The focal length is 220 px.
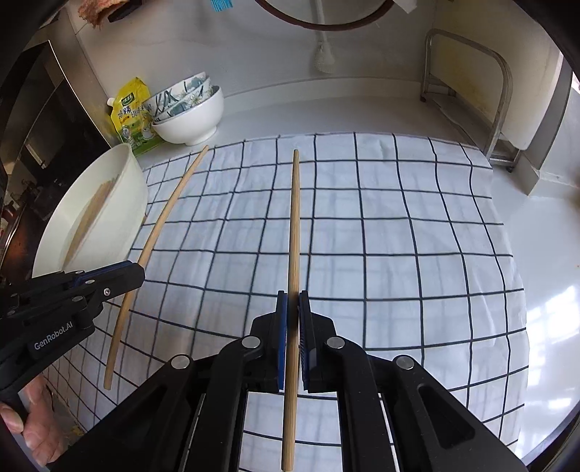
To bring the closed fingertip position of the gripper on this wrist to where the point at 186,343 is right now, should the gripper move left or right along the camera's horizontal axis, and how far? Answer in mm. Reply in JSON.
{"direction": "left", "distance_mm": 95}

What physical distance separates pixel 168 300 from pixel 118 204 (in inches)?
5.09

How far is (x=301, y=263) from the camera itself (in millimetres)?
191

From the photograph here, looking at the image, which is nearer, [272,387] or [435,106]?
[272,387]

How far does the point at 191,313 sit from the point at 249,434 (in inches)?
4.64

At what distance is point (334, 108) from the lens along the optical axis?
32.8cm

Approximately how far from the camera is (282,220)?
0.219 m

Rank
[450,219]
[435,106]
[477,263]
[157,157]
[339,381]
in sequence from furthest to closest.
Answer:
[157,157], [435,106], [450,219], [477,263], [339,381]

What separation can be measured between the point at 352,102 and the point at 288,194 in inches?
10.15

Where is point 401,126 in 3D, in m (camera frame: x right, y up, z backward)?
(0.169, 0.188, -0.278)

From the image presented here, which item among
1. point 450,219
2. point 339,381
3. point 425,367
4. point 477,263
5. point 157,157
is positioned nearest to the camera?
point 339,381

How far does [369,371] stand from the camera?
0.063 metres

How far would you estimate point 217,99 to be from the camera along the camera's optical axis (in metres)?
0.287

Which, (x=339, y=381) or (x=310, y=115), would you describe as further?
(x=310, y=115)

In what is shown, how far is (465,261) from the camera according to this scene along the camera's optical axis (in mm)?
157

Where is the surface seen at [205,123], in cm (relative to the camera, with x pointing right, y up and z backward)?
(-13.7, 19.9, -29.8)

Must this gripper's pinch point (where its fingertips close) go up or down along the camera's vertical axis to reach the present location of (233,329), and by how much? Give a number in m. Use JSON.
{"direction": "down", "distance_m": 0.031}

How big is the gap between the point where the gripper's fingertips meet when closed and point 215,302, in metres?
0.090

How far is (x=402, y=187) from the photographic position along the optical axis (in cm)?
21.3

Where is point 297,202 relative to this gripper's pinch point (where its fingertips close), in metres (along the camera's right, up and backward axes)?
(0.003, 0.069, -0.033)

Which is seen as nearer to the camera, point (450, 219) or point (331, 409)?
point (331, 409)

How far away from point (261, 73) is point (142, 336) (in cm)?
44.9

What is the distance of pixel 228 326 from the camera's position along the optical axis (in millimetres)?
173

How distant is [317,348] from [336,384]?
1.7 cm

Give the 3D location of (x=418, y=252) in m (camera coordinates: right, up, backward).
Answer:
(0.112, -0.004, -0.174)

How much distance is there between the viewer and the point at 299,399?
13.6cm

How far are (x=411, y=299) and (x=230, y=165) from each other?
0.845ft
